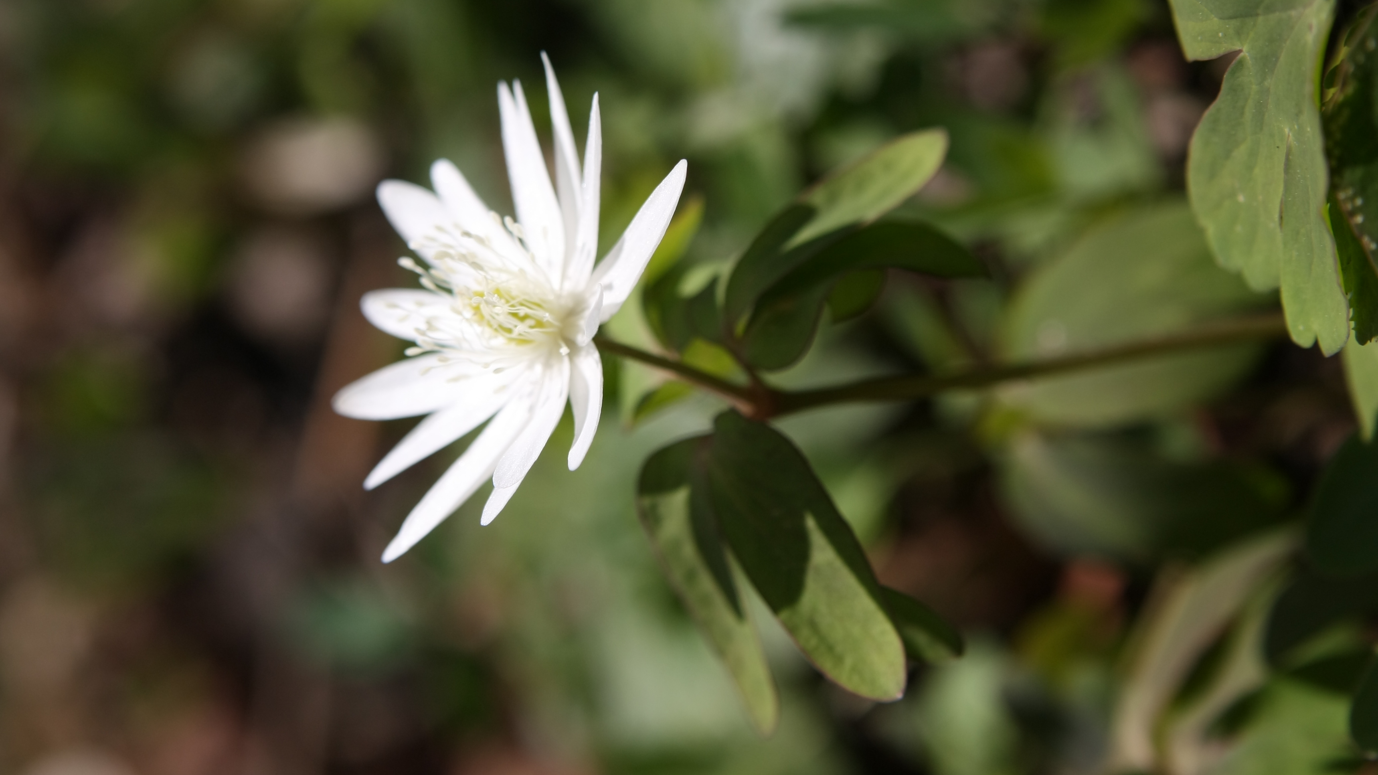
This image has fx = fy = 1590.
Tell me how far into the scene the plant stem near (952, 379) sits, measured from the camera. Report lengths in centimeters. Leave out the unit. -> 10
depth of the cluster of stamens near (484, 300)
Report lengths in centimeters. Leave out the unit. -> 11
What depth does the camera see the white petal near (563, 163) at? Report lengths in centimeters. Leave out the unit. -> 10
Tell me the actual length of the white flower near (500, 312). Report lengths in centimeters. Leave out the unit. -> 3
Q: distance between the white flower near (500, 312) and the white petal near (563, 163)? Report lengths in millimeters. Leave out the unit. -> 11
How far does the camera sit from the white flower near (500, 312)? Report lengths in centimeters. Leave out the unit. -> 10
